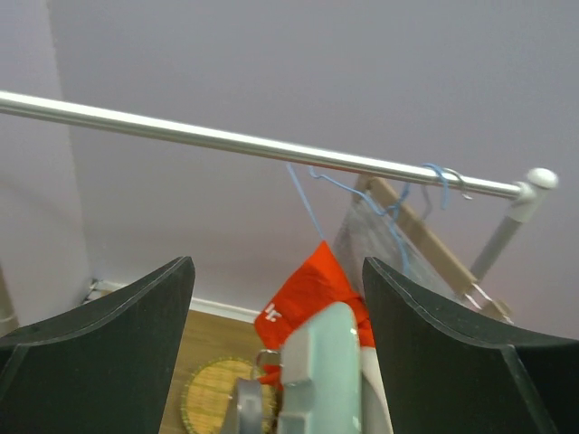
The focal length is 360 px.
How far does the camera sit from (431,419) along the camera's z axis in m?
0.080

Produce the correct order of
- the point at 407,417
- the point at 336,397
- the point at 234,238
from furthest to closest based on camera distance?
the point at 234,238 → the point at 336,397 → the point at 407,417

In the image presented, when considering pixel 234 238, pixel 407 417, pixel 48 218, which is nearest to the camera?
pixel 407 417

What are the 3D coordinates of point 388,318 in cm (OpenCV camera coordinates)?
(3.1, 3.1, 11.4)

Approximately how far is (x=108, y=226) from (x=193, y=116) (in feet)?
1.097

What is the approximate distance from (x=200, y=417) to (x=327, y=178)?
0.490 metres

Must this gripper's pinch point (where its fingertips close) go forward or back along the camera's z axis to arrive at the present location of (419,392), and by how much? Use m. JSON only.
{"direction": "back", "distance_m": 0.063}

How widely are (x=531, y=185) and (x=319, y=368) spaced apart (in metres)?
0.321

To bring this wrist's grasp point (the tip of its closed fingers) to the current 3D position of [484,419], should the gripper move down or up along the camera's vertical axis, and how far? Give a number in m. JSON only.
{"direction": "down", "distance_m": 0.017}

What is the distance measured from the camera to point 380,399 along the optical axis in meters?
0.231

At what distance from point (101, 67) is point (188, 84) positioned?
13.5 centimetres

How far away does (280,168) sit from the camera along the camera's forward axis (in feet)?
2.126

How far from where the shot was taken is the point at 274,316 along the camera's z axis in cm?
61.3

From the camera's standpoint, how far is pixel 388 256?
1.557 ft

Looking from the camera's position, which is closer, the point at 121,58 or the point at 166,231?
the point at 121,58

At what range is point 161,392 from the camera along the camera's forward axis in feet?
0.377

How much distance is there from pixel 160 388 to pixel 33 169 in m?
0.571

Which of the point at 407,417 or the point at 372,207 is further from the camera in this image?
the point at 372,207

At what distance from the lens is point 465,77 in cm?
52.2

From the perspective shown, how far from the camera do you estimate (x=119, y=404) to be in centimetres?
8.8

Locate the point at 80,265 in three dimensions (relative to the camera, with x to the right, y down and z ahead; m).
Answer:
(-0.467, 0.097, 0.775)

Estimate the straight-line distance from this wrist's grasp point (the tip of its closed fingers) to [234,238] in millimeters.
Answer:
611

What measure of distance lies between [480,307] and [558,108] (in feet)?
1.255

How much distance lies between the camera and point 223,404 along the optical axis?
67.1cm

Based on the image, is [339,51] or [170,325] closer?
[170,325]

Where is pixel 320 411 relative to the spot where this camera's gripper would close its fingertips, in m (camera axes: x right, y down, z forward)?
(0.027, 0.117, 0.101)

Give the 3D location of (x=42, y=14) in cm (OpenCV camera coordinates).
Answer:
(-34.4, -28.5, 48.4)
